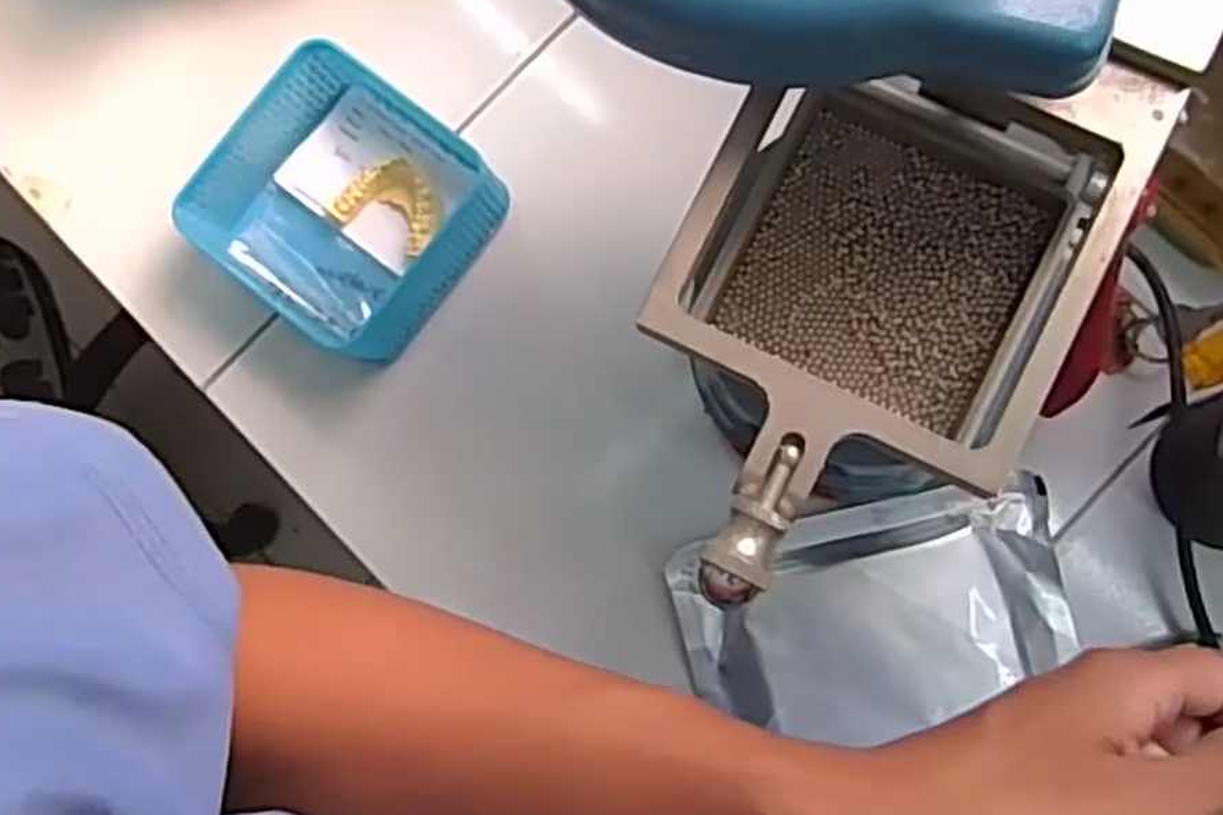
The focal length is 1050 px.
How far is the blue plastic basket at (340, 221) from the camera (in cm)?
58.4
